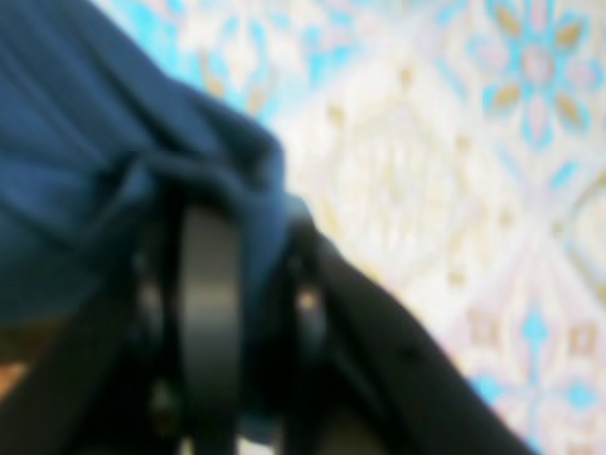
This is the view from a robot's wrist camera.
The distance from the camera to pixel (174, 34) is 24 cm.
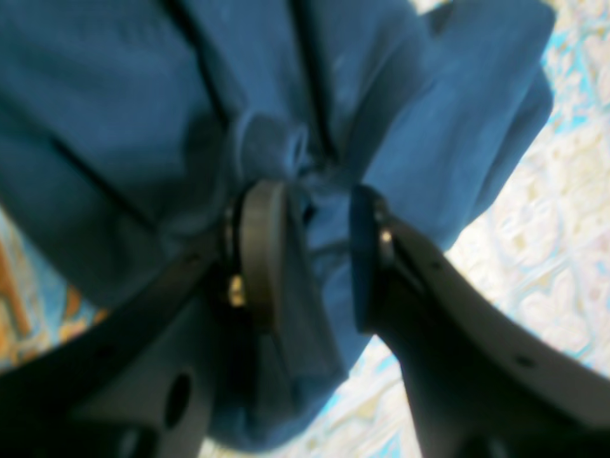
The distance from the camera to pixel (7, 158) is 13 cm.
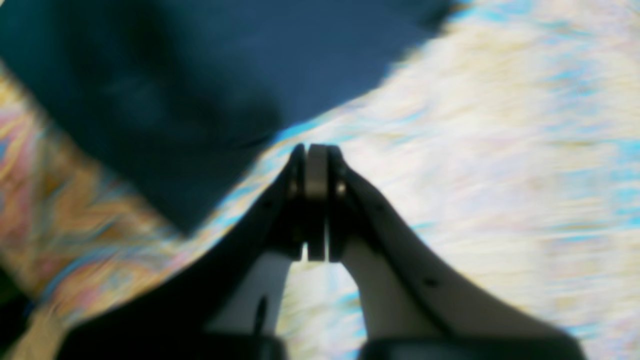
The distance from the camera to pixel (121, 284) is 17 cm.
